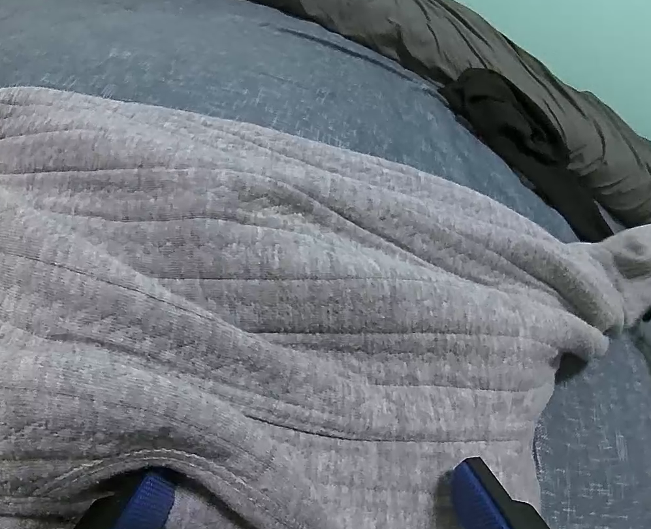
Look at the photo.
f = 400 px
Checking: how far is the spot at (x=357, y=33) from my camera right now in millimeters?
668

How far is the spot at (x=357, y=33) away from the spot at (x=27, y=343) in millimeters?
753

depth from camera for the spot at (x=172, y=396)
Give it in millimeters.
87

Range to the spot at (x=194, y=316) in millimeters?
104

